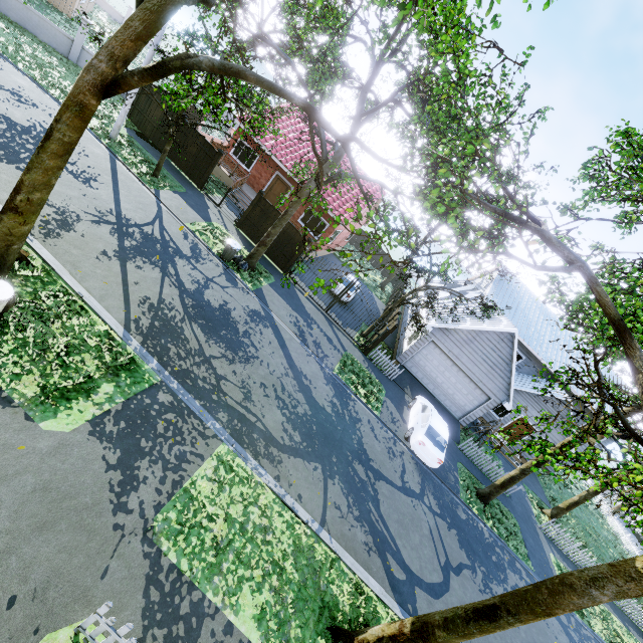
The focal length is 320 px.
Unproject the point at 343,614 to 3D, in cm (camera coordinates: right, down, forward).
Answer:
(49, 669, 734)

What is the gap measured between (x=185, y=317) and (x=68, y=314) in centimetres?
330

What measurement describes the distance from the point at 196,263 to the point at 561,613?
1416cm

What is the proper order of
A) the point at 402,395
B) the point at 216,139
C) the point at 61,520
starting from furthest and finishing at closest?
the point at 216,139
the point at 402,395
the point at 61,520

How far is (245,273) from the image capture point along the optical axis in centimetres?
1552

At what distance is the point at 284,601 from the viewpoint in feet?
21.9

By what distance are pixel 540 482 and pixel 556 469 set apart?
2212 cm

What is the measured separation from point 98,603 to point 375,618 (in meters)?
6.23

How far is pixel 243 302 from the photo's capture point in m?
13.9

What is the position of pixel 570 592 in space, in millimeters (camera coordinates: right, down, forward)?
(3752, 4086, 4852)

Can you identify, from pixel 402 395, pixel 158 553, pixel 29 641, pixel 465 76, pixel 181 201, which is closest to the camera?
pixel 29 641

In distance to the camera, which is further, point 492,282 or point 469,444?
point 492,282

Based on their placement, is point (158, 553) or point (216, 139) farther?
point (216, 139)

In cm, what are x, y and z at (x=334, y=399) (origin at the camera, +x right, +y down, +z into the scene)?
(53, 326, 1348)

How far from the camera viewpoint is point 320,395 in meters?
13.0

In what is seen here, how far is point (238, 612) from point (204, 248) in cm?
1311

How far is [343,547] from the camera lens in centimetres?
873

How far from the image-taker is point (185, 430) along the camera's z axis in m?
7.88

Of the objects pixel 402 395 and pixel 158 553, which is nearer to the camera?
pixel 158 553

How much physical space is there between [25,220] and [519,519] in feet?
79.1

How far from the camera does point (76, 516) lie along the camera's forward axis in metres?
5.36

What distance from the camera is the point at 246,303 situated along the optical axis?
14.0 meters

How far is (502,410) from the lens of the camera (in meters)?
24.2
